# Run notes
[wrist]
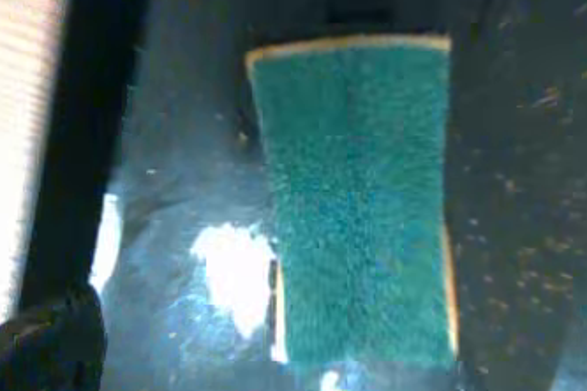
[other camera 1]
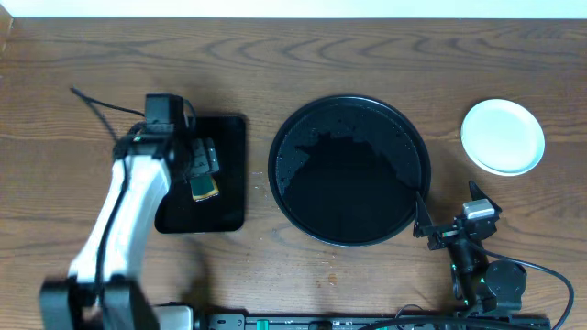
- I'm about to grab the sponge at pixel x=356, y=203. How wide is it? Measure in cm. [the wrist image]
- approx. 4.7 cm
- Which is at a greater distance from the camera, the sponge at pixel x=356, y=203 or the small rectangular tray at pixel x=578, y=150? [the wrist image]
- the small rectangular tray
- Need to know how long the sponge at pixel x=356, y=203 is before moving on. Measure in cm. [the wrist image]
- approx. 9.1 cm
